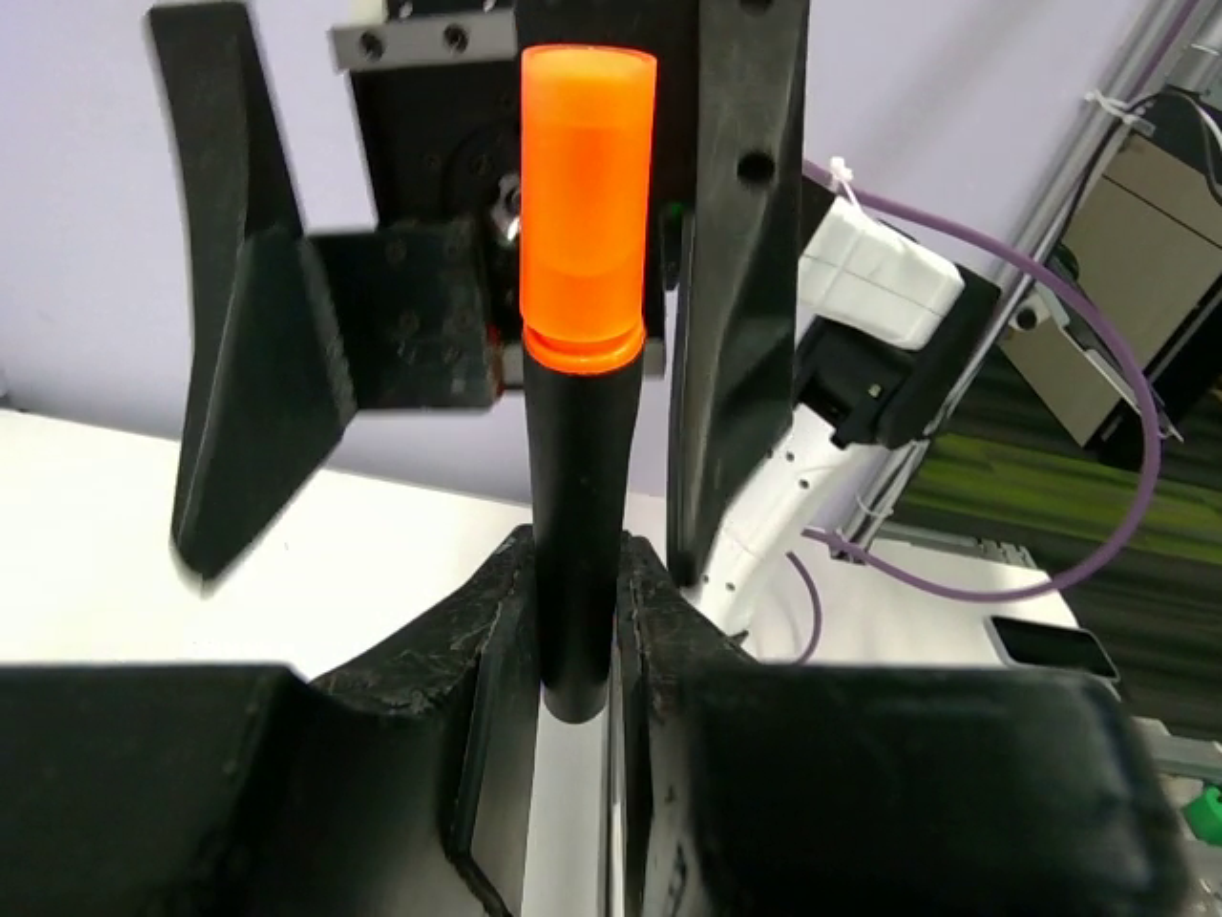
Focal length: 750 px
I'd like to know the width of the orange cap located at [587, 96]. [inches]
0.6
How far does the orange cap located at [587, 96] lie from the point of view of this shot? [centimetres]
7.8
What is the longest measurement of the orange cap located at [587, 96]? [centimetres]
3.7
